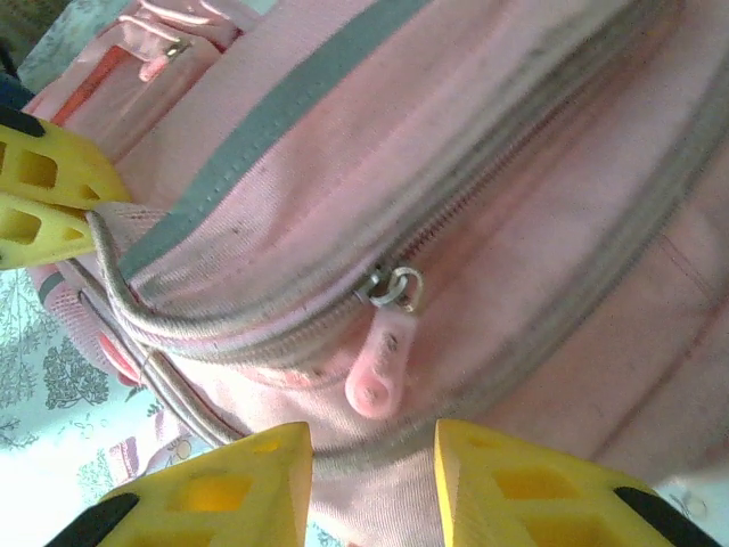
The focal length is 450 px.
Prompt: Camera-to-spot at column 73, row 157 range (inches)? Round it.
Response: 6 inches

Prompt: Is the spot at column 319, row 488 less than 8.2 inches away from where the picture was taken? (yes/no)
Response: Yes

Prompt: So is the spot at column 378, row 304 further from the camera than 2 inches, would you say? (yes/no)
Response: Yes

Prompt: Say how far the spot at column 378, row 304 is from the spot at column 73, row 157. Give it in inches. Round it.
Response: 5 inches

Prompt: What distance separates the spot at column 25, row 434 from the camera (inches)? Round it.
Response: 12 inches

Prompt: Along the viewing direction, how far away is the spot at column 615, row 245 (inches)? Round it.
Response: 5 inches

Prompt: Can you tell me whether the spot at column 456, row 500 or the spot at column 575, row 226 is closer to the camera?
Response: The spot at column 456, row 500

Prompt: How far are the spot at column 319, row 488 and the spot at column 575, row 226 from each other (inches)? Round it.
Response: 4 inches

